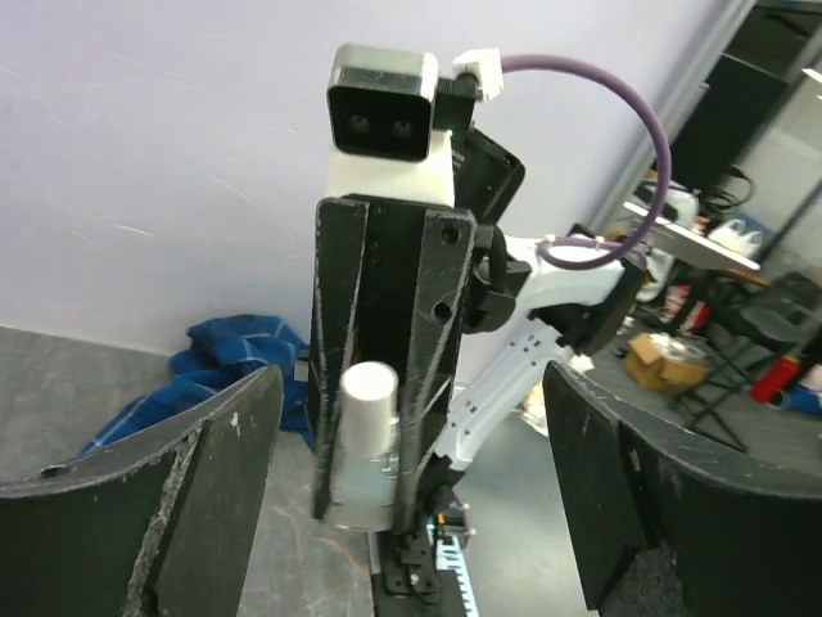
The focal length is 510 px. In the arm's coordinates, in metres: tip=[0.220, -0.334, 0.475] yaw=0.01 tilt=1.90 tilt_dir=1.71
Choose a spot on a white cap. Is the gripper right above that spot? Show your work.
White cap: pixel (369, 382)
Where the gripper would land: (386, 433)
Offset right in the image ~ -0.011 m
Offset up in the image ~ 0.002 m
Image right, in the arm's axes = (cos(yaw), sin(yaw)) = (cos(0.01), sin(0.01)) = (1.000, 0.010)
Image up, in the arm's axes = (-sin(yaw), cos(yaw)) = (-0.010, 1.000)
Move = offset right * image right + offset up * image up = -0.011 * (1.000, 0.010) + 0.002 * (-0.010, 1.000) = (-0.011, 0.002) m
Goal = tip + move = (0.220, -0.334) + (-0.011, 0.002) = (0.209, -0.332) m
Length of the move = sqrt((-0.011)**2 + 0.002**2) = 0.011 m
Lined up (within 0.02 m)? 0.011 < 0.02, so yes
